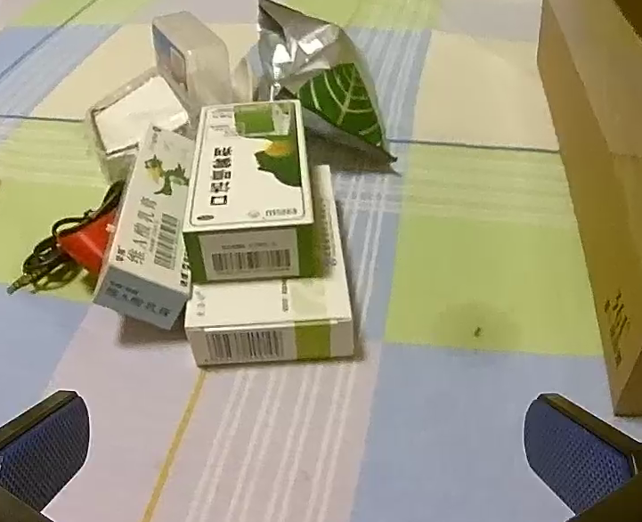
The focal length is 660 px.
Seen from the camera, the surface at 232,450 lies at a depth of 26 cm.
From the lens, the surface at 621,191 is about 27 cm away.
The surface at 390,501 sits 24 cm from the camera.
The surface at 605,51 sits 28 cm from the camera.
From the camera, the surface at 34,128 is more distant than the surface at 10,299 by 13 cm.
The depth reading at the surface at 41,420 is 10 cm.
